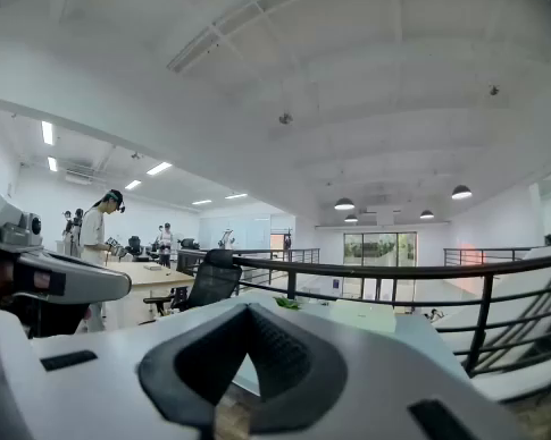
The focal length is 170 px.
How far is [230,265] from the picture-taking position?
1.428 metres

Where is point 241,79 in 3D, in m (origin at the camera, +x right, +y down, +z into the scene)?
(-0.468, -2.252, 2.254)

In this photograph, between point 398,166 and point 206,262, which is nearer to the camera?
point 206,262

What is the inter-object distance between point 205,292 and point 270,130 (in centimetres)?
362.0

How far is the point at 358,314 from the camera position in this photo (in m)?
0.753

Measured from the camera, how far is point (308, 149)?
175.42 inches

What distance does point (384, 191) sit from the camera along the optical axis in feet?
21.077

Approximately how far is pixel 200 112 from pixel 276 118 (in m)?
1.683

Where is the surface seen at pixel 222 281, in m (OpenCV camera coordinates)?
(-0.445, 0.533, 1.361)

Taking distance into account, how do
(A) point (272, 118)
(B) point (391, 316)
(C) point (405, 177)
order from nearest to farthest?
1. (B) point (391, 316)
2. (A) point (272, 118)
3. (C) point (405, 177)

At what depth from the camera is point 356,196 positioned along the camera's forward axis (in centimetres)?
715.7

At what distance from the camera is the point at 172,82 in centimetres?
163.9

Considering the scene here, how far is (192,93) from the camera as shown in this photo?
196.6cm

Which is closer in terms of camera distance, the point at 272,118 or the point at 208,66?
the point at 208,66

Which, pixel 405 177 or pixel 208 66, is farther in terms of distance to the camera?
pixel 405 177

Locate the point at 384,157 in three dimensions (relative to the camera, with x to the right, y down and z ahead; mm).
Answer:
(3170, -1782, 4478)

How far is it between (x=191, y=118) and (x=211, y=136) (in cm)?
45.9

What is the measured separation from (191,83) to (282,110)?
176.5 cm

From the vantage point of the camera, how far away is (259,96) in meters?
2.659

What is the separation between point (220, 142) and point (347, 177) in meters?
4.649

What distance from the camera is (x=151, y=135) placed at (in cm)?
158.8

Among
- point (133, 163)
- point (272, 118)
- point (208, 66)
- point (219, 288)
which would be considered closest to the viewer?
point (219, 288)

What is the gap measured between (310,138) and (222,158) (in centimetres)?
240.2
